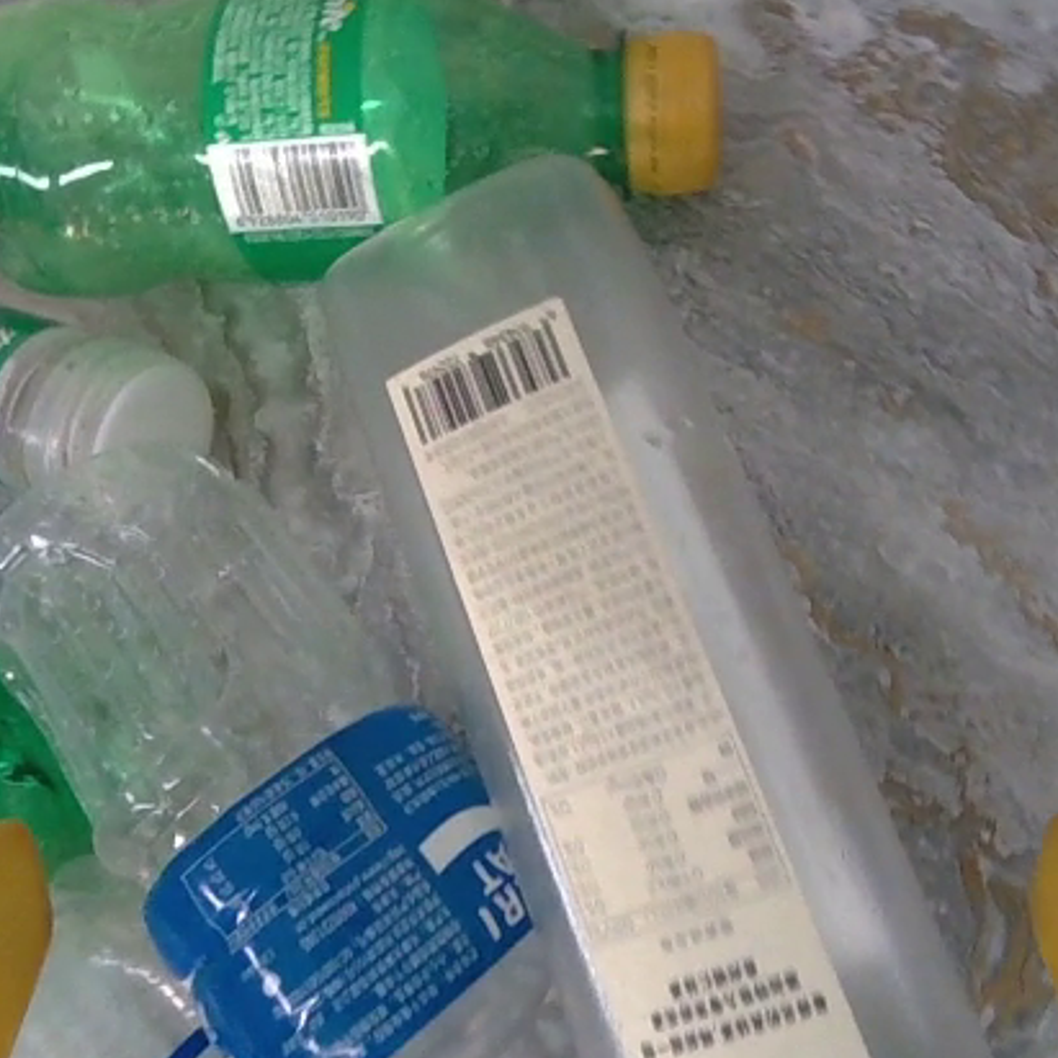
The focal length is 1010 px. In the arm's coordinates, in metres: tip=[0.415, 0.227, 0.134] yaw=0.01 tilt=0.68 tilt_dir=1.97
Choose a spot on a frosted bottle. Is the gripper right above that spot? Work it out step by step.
Frosted bottle: at (719, 881)
Spot straight below the gripper: (655, 792)
Offset right in the image ≈ 0.009 m
Offset up in the image ≈ -0.012 m
Image right, in the arm's axes = (cos(yaw), sin(yaw)) = (cos(0.01), sin(0.01)) = (1.000, 0.010)
Image up, in the arm's axes = (-sin(yaw), cos(yaw)) = (-0.010, 1.000)
Move = offset right · image right + offset up · image up = 0.009 · (1.000, 0.010) + (-0.012) · (-0.010, 1.000) = (0.009, -0.012) m
Target = tip + move = (0.415, 0.227) + (0.009, -0.012) = (0.424, 0.215) m
Distance to move = √(0.009² + (-0.012)²) = 0.015 m
Lined up (within 0.02 m)? 0.015 < 0.02, so yes
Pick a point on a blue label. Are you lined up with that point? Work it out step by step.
Blue label: at (348, 897)
Spot straight below the gripper: (655, 792)
Offset right in the image ≈ -0.049 m
Offset up in the image ≈ -0.017 m
Image right, in the arm's axes = (cos(yaw), sin(yaw)) = (cos(0.01), sin(0.01)) = (1.000, 0.010)
Image up, in the arm's axes = (-sin(yaw), cos(yaw)) = (-0.010, 1.000)
Move = offset right · image right + offset up · image up = -0.049 · (1.000, 0.010) + (-0.017) · (-0.010, 1.000) = (-0.049, -0.017) m
Target = tip + move = (0.415, 0.227) + (-0.049, -0.017) = (0.366, 0.210) m
Distance to move = √((-0.049)² + (-0.017)²) = 0.052 m
Lined up (within 0.02 m)? 0.052 ≥ 0.02, so no
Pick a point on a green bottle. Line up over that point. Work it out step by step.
Green bottle: at (232, 135)
Spot straight below the gripper: (655, 792)
Offset right in the image ≈ -0.073 m
Offset up in the image ≈ 0.116 m
Image right, in the arm's axes = (cos(yaw), sin(yaw)) = (cos(0.01), sin(0.01)) = (1.000, 0.010)
Image up, in the arm's axes = (-sin(yaw), cos(yaw)) = (-0.010, 1.000)
Move = offset right · image right + offset up · image up = -0.073 · (1.000, 0.010) + 0.116 · (-0.010, 1.000) = (-0.074, 0.115) m
Target = tip + move = (0.415, 0.227) + (-0.074, 0.115) = (0.341, 0.342) m
Distance to move = √((-0.074)² + 0.115²) = 0.137 m
Lined up to begin with (within 0.02 m)? 0.137 ≥ 0.02, so no
